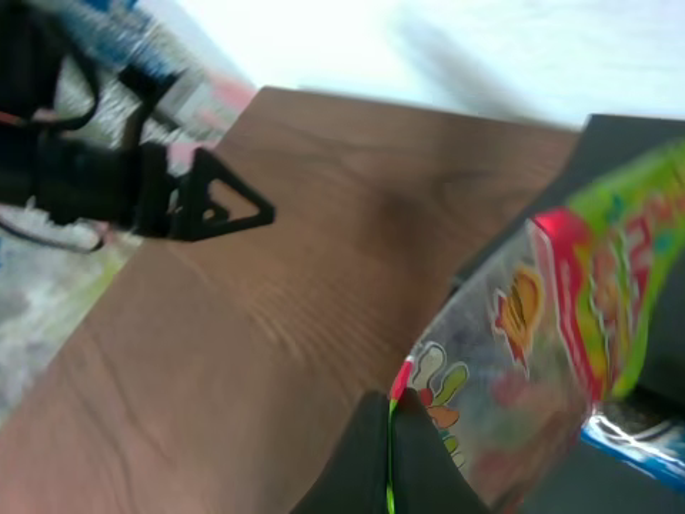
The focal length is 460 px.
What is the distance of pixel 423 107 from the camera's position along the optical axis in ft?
2.01

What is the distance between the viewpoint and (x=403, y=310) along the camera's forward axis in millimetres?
472

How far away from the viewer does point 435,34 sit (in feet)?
1.63

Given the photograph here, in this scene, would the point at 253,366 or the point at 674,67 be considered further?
the point at 253,366

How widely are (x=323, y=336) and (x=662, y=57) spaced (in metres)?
0.41

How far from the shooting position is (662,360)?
31.5cm

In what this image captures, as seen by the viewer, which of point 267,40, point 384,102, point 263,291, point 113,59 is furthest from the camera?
point 113,59

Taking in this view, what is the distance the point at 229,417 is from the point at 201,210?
0.31m

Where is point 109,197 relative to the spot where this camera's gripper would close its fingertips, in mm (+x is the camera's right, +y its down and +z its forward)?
(-168, -75, 237)

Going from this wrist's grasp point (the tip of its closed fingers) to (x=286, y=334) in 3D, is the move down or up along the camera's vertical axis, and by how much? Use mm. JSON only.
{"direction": "down", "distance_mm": 57}

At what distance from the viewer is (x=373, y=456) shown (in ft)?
0.22

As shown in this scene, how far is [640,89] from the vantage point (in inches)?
15.37

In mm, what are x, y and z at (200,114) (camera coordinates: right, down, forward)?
(-327, -331, 1105)

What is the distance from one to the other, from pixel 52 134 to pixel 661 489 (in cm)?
46.4

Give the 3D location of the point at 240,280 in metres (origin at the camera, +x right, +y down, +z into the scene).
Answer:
(-0.139, 0.033, 0.656)

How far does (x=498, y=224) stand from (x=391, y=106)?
0.28 meters

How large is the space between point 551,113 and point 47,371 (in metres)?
0.90

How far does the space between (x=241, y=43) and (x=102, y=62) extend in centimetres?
33.3

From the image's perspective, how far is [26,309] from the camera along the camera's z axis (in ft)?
3.50

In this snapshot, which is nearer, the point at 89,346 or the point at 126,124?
the point at 126,124

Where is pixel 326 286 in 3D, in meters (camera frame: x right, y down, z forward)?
(-0.018, 0.035, 0.554)

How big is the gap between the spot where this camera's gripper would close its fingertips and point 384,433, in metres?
0.02

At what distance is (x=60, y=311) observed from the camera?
1106 millimetres

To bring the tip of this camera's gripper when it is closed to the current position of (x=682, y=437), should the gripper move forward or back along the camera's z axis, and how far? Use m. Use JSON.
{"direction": "forward", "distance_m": 0.158}

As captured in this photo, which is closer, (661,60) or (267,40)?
(661,60)

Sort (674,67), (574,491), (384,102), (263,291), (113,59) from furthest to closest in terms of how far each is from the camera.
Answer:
(113,59) > (384,102) > (263,291) > (674,67) > (574,491)

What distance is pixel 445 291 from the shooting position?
45.3 centimetres
